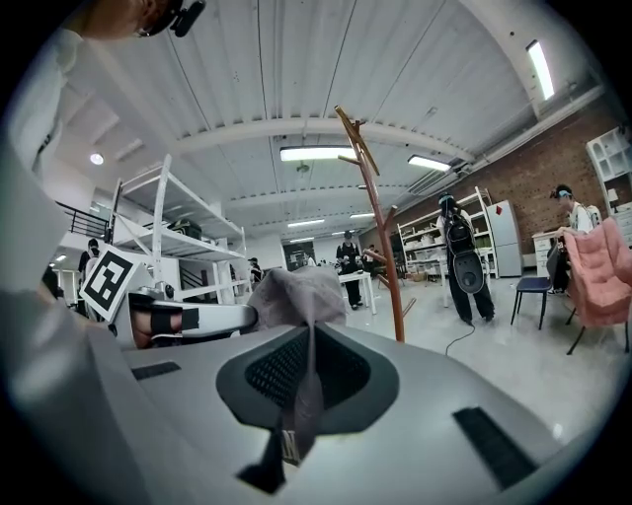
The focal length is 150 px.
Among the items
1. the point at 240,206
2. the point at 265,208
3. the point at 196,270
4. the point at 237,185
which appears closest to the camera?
the point at 237,185

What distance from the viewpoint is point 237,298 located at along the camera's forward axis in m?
2.674

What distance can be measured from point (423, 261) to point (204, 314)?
5.053m

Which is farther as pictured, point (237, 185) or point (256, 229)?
point (256, 229)

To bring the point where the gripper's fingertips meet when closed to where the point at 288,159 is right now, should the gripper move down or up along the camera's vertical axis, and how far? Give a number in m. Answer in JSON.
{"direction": "up", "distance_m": 1.290}

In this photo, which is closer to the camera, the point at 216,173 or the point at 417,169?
the point at 216,173

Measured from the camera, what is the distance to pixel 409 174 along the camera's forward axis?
10.637 ft

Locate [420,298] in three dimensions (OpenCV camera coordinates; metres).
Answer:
(2.126, 0.997, 2.625)

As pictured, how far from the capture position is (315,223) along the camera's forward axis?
5.052 metres

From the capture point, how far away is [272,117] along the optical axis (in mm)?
1445

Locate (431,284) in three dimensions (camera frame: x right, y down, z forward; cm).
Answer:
(301.6, 91.6, 331.6)

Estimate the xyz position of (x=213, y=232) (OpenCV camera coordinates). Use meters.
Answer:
(-1.662, -0.286, 2.127)

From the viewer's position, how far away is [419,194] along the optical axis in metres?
3.972

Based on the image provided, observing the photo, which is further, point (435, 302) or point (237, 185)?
point (237, 185)

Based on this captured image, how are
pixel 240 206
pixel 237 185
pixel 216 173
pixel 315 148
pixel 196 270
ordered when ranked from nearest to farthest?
pixel 315 148 < pixel 216 173 < pixel 237 185 < pixel 240 206 < pixel 196 270

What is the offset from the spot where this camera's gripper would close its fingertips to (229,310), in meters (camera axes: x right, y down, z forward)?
(-0.078, 0.006, 0.021)

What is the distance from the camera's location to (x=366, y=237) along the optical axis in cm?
564.5

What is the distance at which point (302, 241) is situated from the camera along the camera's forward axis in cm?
531.5

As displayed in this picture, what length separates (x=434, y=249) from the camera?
3.606 m

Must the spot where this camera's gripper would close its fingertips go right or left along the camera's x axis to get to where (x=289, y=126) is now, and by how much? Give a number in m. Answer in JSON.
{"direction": "left", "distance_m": 0.318}

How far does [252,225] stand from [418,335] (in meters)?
5.227

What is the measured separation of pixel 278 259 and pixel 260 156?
12.598 ft

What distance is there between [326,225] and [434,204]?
359.6cm

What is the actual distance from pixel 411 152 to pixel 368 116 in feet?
4.731

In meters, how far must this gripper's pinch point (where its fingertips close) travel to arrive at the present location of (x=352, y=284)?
3.219

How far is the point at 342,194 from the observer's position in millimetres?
3815

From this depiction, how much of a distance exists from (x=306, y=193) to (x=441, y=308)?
3.638 metres
